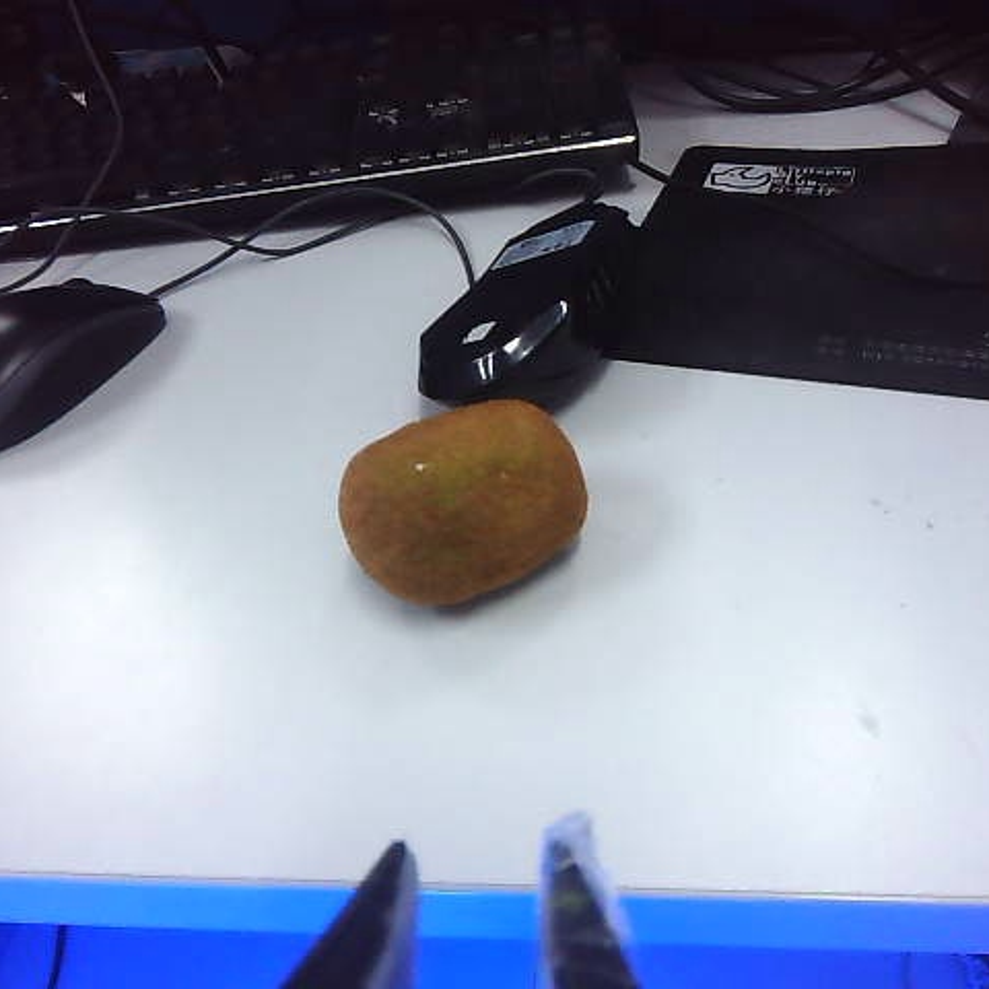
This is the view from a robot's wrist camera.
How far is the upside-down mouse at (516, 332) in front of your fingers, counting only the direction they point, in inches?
9 inches.
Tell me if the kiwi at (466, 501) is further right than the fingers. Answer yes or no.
No.
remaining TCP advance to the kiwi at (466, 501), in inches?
6 inches.
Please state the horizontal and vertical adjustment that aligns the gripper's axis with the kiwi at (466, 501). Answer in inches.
1 inch to the left, 2 inches down.
